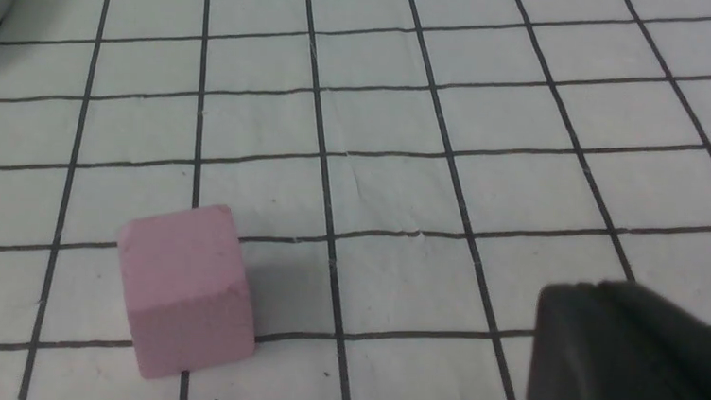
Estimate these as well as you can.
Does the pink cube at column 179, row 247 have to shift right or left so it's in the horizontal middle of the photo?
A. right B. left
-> A
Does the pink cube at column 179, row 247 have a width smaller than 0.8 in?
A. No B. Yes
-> A
